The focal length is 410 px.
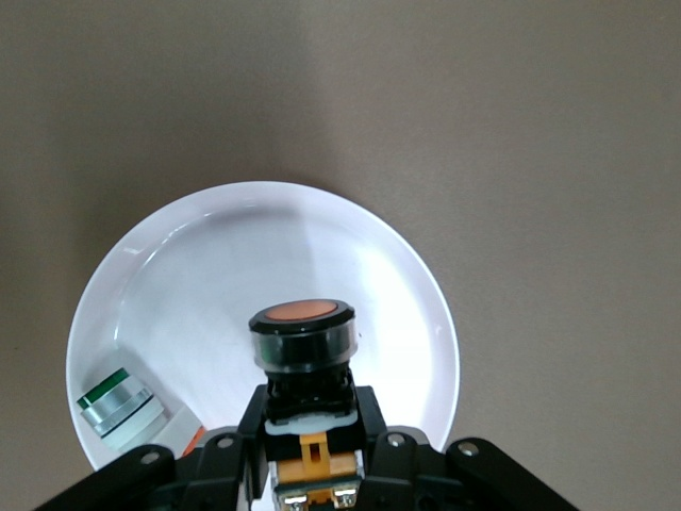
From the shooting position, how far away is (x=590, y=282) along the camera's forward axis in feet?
0.714

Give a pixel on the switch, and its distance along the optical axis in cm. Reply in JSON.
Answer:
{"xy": [305, 339], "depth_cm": 12.2}

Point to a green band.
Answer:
(103, 386)

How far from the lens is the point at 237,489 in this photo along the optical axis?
9.1cm

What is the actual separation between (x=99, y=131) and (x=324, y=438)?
0.583 feet

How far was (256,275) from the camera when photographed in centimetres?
20.4

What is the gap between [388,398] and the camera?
0.212 meters

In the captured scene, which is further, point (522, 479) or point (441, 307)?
point (441, 307)

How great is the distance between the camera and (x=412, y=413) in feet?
0.695

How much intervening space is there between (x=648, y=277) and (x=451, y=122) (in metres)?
0.135

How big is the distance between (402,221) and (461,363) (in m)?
0.082

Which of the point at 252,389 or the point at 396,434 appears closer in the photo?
the point at 396,434

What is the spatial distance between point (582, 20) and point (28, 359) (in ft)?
1.073

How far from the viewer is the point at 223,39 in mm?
197

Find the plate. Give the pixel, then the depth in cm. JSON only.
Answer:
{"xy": [351, 245], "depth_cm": 20.3}

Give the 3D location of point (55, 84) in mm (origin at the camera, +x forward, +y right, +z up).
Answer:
(195, -137, 83)

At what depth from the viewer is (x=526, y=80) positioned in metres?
0.207

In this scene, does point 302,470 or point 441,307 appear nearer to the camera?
point 302,470

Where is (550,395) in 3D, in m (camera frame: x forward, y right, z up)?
(0.222, 0.113, -0.075)

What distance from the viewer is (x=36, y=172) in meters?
0.198
